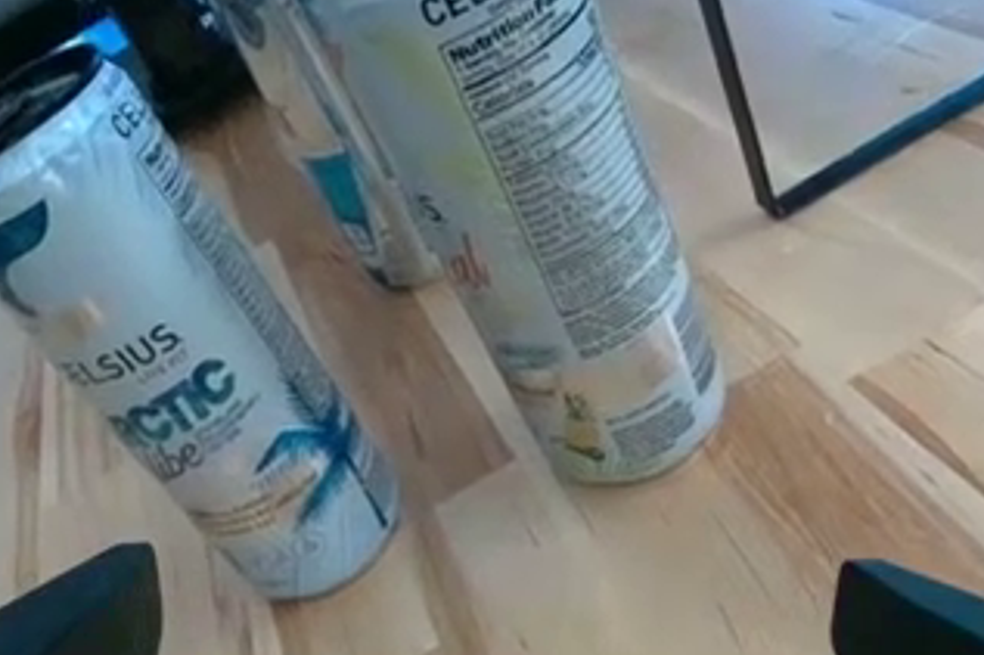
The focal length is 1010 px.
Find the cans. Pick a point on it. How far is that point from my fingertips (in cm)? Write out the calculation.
Where the fingertips would meet: at (520, 595), depth ~ 10.9 cm
Cans: at (175, 330), depth ~ 24.0 cm
Ahead = object depth - fingertip depth = 24.0 - 10.9 = 13.1 cm
Right of the fingertips ~ -7.0 cm
Down from the fingertips ~ -4.1 cm
Distance = sqrt(ahead**2 + right**2 + down**2) = sqrt(13.1**2 + (-7.0)**2 + (-4.1)**2) = 15.4 cm
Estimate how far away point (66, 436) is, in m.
0.45
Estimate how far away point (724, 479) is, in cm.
27.1
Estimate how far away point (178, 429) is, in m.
0.26
